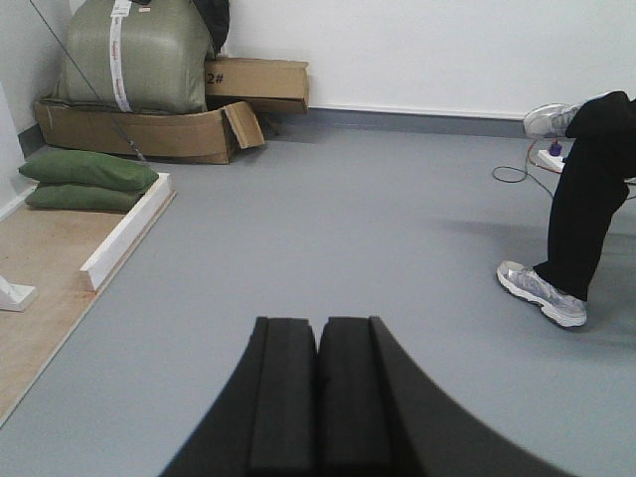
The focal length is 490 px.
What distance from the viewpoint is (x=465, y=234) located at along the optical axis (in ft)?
6.139

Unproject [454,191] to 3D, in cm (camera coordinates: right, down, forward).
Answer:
(60.0, -13.8, 215.8)

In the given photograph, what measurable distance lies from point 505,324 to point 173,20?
1.818m

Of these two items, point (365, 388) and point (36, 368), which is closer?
point (365, 388)

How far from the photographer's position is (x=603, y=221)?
4.569 feet

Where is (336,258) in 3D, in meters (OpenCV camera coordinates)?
(0.066, 0.126, 1.709)

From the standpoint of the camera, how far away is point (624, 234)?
1.899m

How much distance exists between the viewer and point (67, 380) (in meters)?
1.243

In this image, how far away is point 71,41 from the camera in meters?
2.136

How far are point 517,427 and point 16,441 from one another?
3.715 ft

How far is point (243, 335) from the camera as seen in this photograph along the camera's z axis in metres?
1.384

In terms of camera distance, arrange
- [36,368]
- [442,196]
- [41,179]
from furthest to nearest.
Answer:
[442,196] > [41,179] > [36,368]

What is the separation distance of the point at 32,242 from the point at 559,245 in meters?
1.723

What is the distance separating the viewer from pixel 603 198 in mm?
1387

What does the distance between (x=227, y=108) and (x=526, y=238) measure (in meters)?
1.385

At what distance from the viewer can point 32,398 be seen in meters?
1.192

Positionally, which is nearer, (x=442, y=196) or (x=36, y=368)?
(x=36, y=368)

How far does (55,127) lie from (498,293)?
2046 mm

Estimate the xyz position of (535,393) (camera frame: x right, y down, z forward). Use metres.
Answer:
(0.546, 0.428, 1.247)

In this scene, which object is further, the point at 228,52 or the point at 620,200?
the point at 228,52

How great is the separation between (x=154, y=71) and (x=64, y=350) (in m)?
1.271

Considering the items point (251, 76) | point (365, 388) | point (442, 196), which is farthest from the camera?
point (251, 76)

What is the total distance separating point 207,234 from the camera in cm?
182.5
